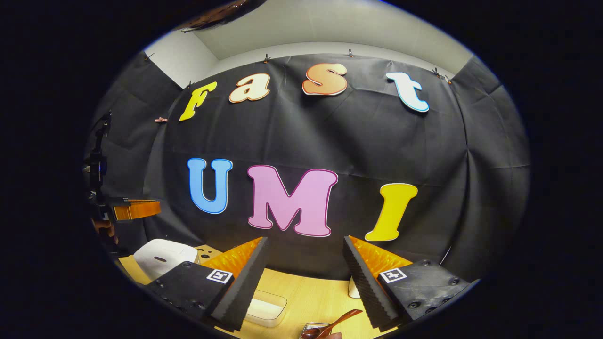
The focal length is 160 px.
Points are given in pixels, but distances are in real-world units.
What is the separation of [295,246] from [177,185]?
758 millimetres

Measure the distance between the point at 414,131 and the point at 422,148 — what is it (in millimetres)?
92

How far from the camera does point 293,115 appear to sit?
600mm

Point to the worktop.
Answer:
[310, 291]

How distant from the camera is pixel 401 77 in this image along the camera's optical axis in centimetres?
54.6

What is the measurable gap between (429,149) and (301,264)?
0.843 meters

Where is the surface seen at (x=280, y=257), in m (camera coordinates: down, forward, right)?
(0.453, 0.614, -0.103)

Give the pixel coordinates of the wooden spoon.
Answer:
[349, 315]

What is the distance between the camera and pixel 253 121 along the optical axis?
0.605 m

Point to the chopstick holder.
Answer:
(312, 326)

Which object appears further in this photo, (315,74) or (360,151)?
(315,74)

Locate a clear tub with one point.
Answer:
[266, 309]

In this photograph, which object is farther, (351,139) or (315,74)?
(315,74)

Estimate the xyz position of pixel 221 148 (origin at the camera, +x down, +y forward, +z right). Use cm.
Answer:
(-13.1, 60.0, -36.2)

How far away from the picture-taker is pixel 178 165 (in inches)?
25.99

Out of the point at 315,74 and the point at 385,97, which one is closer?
the point at 385,97

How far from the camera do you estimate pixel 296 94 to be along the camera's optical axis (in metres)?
0.624

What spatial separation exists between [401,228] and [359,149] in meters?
0.437

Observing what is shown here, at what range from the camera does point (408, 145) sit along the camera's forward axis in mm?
512

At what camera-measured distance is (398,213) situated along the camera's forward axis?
1.703 ft

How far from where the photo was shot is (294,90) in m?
0.628
